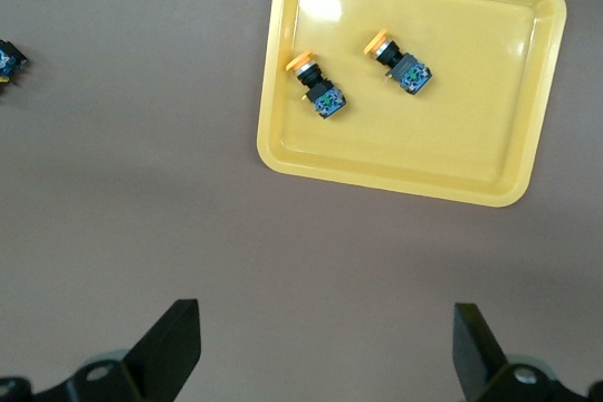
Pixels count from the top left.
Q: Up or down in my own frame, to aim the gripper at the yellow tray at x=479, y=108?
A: up
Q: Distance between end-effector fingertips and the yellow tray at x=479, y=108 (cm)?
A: 42.3 centimetres
